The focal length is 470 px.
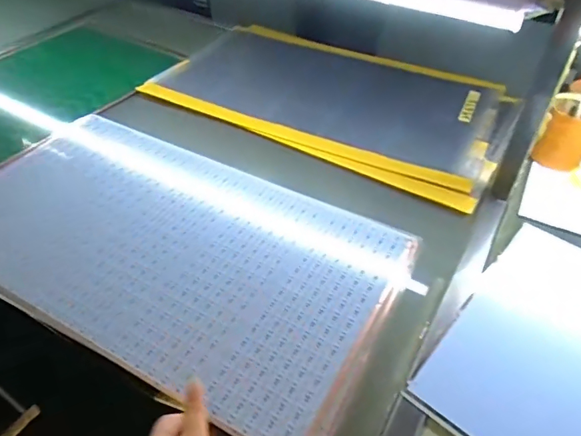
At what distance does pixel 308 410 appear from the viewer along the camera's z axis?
482mm

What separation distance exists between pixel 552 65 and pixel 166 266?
551 millimetres

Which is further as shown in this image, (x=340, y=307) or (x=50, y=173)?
(x=50, y=173)

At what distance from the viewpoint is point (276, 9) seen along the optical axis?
1.555 meters

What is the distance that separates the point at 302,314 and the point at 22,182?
48.9 cm

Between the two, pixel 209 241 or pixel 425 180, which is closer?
pixel 209 241

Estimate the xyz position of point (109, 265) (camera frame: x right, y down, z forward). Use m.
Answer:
(-0.237, 0.062, 0.617)

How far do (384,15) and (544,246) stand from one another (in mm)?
876

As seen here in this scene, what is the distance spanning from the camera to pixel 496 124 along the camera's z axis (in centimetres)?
85.3

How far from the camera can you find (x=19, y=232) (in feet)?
2.136

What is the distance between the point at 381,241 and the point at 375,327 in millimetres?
142

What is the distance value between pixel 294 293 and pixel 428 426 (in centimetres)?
21.0

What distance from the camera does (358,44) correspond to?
1436 mm

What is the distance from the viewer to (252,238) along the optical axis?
2.146 feet

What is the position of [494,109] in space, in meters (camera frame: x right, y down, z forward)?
(0.391, -0.209, 0.896)

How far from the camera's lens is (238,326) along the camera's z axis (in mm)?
551

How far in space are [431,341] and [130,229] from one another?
423mm

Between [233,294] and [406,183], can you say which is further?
[406,183]

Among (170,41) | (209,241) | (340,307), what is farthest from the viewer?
(170,41)

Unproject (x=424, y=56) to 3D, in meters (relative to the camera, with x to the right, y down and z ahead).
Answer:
(0.364, -0.440, 1.274)

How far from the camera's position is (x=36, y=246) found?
63.4 centimetres

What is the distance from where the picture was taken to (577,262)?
2.216 feet

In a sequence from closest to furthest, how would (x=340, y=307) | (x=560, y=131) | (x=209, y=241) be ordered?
1. (x=340, y=307)
2. (x=209, y=241)
3. (x=560, y=131)
